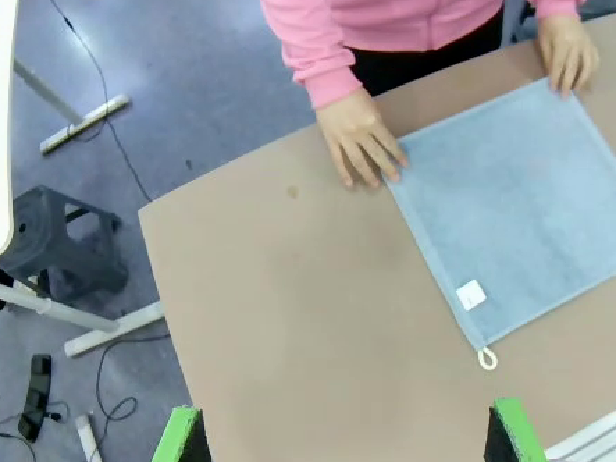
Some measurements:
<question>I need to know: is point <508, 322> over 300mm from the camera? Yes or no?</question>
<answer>yes</answer>
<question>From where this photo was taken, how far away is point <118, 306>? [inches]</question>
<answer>71.2in</answer>
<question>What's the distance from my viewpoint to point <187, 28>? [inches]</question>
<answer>88.3in</answer>
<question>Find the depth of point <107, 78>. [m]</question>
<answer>2.255m</answer>
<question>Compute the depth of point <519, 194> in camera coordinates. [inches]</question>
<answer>27.7in</answer>
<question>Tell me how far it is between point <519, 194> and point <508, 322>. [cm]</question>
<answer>19.4cm</answer>
